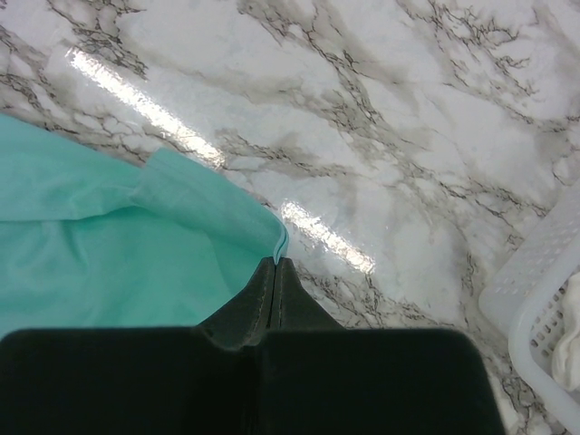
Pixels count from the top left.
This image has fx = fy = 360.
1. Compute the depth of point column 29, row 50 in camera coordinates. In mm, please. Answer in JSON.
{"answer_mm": 290}
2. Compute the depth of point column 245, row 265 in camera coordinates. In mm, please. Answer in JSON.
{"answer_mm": 288}
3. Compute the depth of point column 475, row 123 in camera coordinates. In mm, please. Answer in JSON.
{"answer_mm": 337}
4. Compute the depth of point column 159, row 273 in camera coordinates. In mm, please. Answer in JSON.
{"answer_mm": 291}
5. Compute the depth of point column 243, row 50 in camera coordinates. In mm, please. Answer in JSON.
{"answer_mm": 310}
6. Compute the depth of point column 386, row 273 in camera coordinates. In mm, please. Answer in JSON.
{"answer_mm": 332}
